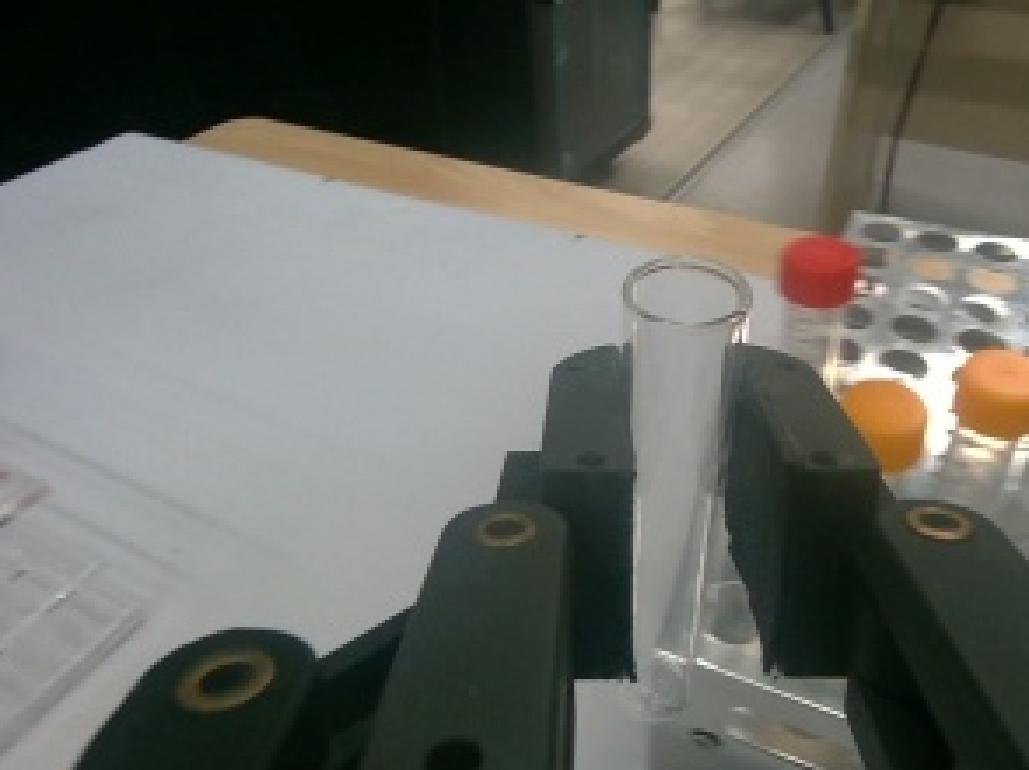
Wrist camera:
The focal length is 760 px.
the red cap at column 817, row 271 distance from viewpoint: 19.1 cm.
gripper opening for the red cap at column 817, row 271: 1.8 cm.
